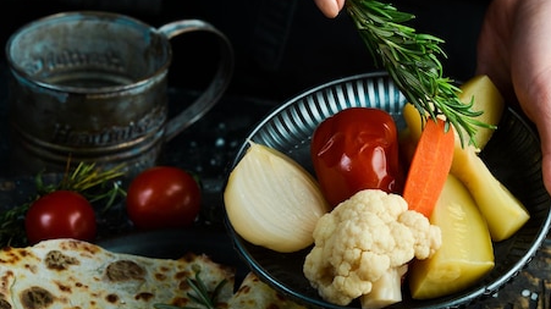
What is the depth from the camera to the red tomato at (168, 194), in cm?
55.1
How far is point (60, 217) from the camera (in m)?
0.531
